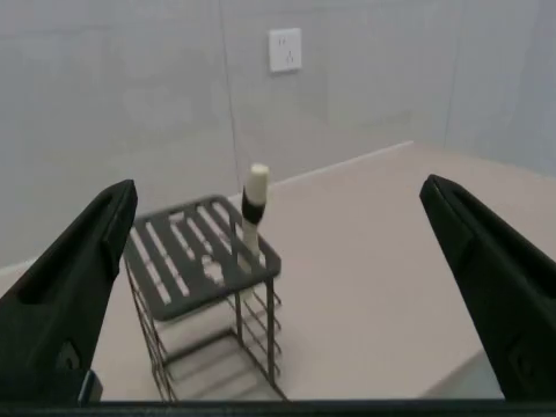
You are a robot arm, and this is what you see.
Estimate depth: the handle at column 256, row 199. I need it in cm. About 28.5 cm.
Depth of the rack at column 204, row 294 from the viewer? I need it in cm. About 27.8 cm.
How far is the rack at column 204, row 294 located from the handle at column 256, row 199? I need it in cm. About 8.1 cm.
distance the point at column 213, row 359 and the point at column 2, row 86
I need it in cm. About 53.8 cm.
In terms of distance from the camera, does the point at column 184, row 139 exceed the point at column 122, row 355? Yes.
